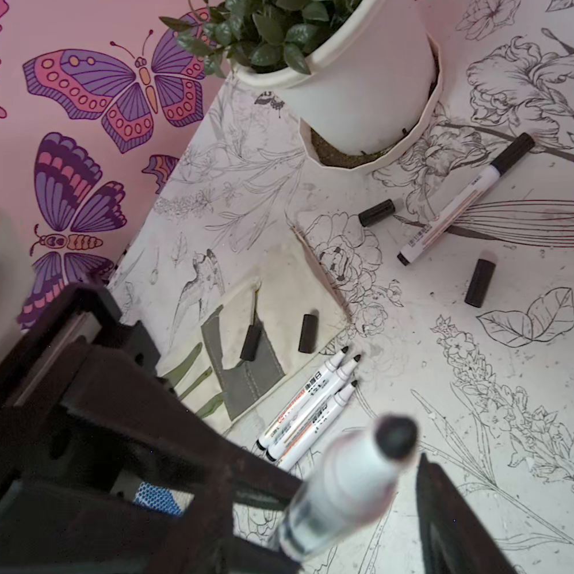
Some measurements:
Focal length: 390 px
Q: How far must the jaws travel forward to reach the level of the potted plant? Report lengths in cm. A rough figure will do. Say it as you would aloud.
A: Twenty-six centimetres
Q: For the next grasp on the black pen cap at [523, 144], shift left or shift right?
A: Right
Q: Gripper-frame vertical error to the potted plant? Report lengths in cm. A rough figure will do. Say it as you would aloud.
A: Up: ten centimetres
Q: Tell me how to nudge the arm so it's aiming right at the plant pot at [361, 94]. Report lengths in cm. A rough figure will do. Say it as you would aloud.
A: Right: four centimetres, up: six centimetres
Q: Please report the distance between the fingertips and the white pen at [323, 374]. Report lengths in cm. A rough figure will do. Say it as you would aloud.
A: Twenty-six centimetres
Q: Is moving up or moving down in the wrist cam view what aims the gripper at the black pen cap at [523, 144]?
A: Up
